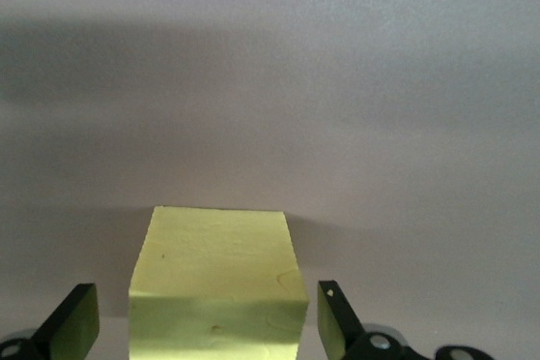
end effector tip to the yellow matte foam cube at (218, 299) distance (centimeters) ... 3.7
